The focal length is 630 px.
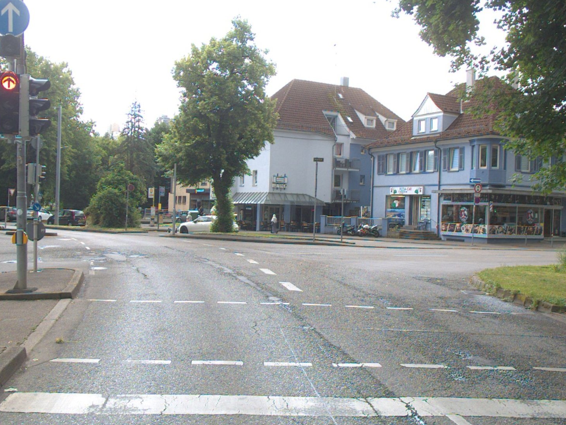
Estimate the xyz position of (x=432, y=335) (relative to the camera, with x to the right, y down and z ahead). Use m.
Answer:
(1.91, 1.49, 8.12)

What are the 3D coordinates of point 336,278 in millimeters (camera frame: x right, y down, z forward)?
(1249, 1480, 14868)

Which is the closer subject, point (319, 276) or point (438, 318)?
point (438, 318)

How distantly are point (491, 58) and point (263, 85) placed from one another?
19.9 metres

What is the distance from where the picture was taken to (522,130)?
49.6 feet

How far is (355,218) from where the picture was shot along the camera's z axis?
50544mm

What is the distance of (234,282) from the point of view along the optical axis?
13.2 metres

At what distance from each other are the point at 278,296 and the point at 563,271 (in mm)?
12535

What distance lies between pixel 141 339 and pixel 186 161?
3271 centimetres

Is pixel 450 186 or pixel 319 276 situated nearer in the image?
pixel 319 276

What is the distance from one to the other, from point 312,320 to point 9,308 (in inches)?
175

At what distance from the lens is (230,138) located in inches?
1448

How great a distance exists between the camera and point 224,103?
33388mm

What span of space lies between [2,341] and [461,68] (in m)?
15.5

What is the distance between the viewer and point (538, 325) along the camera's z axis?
30.8 ft

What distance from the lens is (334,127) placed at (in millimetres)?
63030

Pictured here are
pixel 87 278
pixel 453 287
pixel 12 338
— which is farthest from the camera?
pixel 453 287

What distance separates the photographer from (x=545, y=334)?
854 centimetres

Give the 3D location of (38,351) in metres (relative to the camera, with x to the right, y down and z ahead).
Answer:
(-2.49, 1.35, 6.37)

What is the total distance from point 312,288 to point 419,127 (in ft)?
132

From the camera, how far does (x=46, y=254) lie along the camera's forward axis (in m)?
19.7

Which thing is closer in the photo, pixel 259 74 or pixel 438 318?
pixel 438 318

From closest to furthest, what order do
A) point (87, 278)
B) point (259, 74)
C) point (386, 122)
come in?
point (87, 278) → point (259, 74) → point (386, 122)
